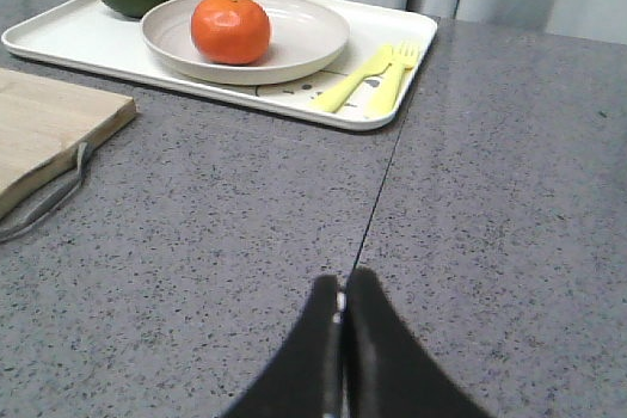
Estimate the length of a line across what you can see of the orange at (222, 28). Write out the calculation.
Physical size ≈ 7.0 cm
Opposite edges: (191, 28), (270, 28)
Size in the image = 270 - 191 = 79 px
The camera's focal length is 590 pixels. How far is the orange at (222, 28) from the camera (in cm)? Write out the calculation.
Depth = focal length · physical size / size in the image = 590 · 7.0 / 79 = 52.3 cm
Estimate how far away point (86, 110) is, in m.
0.446
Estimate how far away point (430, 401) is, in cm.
7.1
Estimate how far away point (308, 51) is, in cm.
59.2
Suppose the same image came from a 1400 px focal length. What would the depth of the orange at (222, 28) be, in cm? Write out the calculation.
Depth = focal length · physical size / size in the image = 1400 · 7.0 / 79 = 124.1 cm
